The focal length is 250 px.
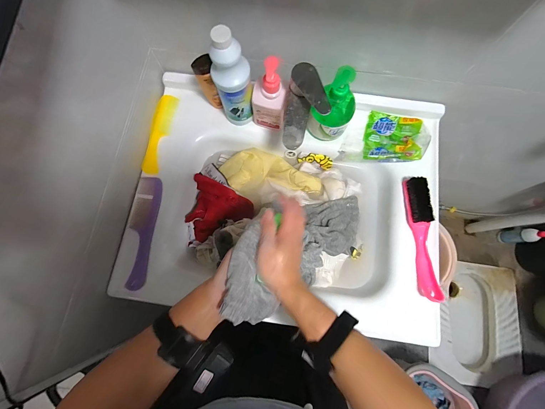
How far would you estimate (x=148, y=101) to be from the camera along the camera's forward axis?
50.5cm

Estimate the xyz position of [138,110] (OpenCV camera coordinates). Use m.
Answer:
(-0.256, -0.178, 0.475)

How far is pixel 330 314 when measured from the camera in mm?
293

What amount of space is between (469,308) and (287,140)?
59.58 inches

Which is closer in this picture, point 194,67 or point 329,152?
point 194,67

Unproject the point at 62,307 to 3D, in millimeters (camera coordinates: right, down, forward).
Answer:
(-310, 152, 369)

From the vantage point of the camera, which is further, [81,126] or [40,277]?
[81,126]

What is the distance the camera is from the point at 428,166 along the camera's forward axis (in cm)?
50.4

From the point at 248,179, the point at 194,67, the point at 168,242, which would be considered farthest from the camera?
the point at 248,179

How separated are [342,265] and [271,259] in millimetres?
258

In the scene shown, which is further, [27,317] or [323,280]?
[323,280]

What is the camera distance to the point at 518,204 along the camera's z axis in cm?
103.0

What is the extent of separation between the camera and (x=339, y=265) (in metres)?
0.518

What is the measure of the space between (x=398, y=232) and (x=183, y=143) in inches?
18.50

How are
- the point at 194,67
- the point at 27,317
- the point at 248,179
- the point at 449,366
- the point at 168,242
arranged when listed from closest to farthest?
the point at 27,317
the point at 194,67
the point at 168,242
the point at 248,179
the point at 449,366

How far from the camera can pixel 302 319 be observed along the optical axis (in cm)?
29.3

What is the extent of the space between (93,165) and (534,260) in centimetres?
170.9

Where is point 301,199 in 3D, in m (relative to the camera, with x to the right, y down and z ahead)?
(0.063, -0.010, 0.543)

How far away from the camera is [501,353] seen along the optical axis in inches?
45.35

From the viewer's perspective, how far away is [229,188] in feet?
1.760

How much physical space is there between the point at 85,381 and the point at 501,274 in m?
1.679

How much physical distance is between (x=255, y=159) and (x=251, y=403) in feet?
1.330

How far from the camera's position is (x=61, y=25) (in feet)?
1.009
